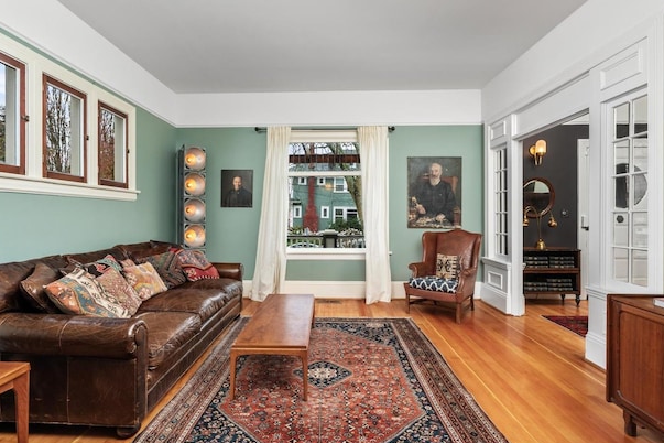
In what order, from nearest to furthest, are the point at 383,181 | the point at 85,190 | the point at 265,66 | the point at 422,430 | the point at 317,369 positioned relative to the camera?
the point at 422,430 < the point at 317,369 < the point at 85,190 < the point at 265,66 < the point at 383,181

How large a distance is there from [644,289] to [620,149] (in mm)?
1071

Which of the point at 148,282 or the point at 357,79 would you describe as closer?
the point at 148,282

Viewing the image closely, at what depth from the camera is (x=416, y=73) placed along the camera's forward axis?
15.4 feet

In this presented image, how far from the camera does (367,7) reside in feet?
10.5

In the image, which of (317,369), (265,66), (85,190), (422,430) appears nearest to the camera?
(422,430)

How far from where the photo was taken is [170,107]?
17.2ft

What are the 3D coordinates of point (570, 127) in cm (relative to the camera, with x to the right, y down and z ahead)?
(363, -143, 568)

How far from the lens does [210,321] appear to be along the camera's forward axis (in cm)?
321

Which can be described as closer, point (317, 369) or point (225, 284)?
point (317, 369)

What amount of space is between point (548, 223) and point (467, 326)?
2612mm

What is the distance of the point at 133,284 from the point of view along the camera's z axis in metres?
3.21

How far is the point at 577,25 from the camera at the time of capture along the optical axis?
3298mm

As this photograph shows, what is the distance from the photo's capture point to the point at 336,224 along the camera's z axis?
576cm

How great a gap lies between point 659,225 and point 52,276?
4.08 metres

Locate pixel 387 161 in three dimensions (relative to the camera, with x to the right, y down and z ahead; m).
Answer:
(0.80, -0.87, 5.36)

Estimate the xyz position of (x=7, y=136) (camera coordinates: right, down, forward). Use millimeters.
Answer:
(-2392, -629, 2679)

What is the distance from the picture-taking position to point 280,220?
5367 millimetres

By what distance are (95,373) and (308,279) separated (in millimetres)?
3708

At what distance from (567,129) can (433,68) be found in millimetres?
2626

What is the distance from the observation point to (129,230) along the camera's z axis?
419cm

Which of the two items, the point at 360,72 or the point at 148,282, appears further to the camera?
the point at 360,72

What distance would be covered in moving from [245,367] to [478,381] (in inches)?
69.3
